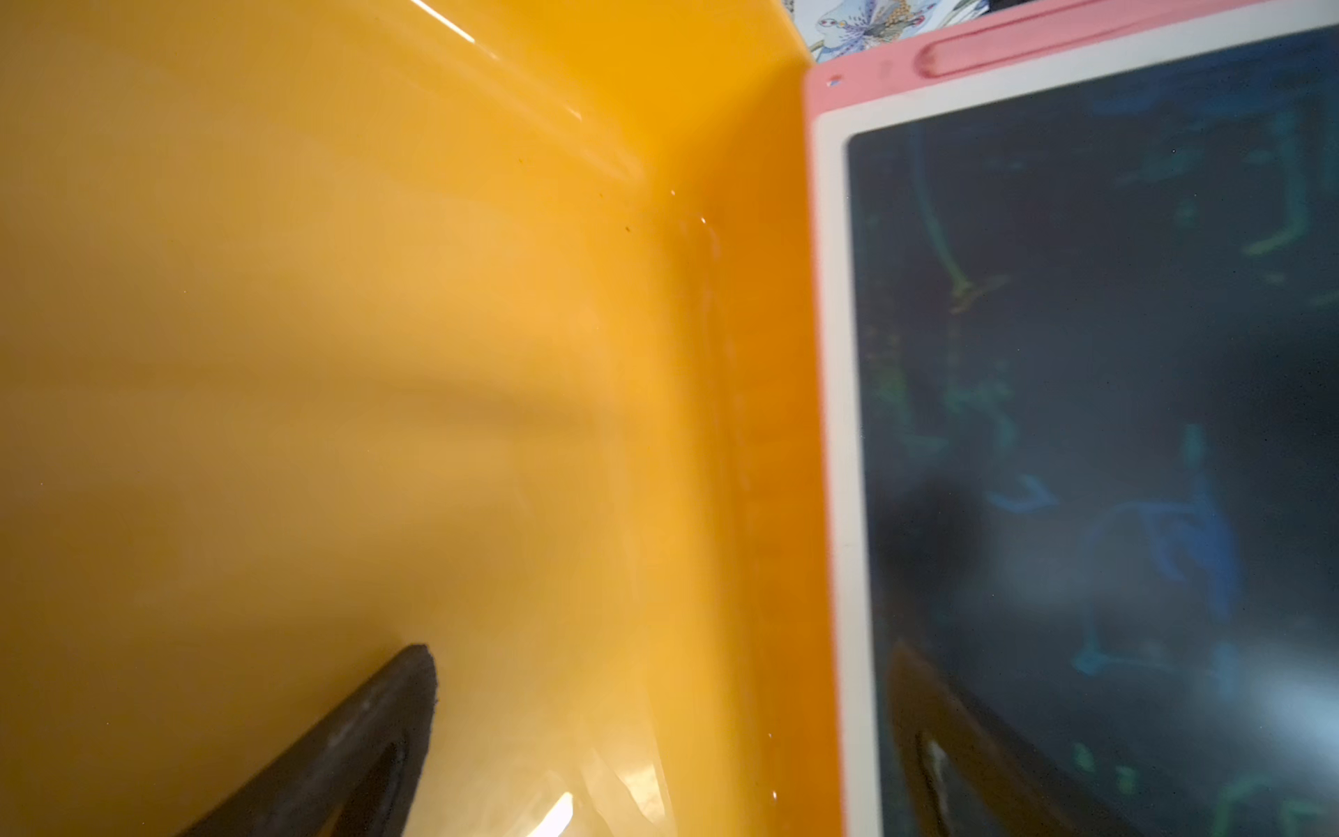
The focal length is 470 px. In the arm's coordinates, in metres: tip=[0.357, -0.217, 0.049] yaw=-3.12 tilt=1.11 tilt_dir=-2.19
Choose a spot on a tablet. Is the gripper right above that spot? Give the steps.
Tablet: pixel (1076, 167)
Going straight down, the gripper lands at: (548, 656)
Error right in the image ≈ 0.055 m
Error up in the image ≈ 0.108 m
Image right, in the arm's axes = (cos(yaw), sin(yaw)) = (cos(-3.12), sin(-3.12)) = (-1.000, -0.022)
Image up, in the arm's axes = (-sin(yaw), cos(yaw)) = (0.022, -1.000)
Move = error right · image right + error up · image up = 0.055 · (-1.000, -0.022) + 0.108 · (0.022, -1.000) = (-0.053, -0.109) m
Target = tip + move = (0.357, -0.217) + (-0.053, -0.109) = (0.304, -0.326) m
Distance to move = √((-0.053)² + (-0.109)²) = 0.121 m
Lined up (within 0.02 m)? 0.121 ≥ 0.02, so no
